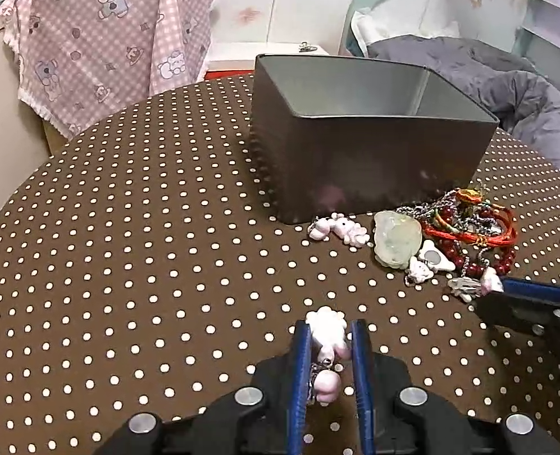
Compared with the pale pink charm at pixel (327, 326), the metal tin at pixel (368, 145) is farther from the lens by 0.049 metres.
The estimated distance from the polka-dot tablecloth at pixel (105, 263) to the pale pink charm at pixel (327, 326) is 0.119 metres.
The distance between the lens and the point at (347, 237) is 0.188 metres.
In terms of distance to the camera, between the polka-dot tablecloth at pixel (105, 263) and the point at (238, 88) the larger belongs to the point at (238, 88).
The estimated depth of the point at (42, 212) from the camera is 0.186 metres.
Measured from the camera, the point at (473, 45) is 1.275 metres away.
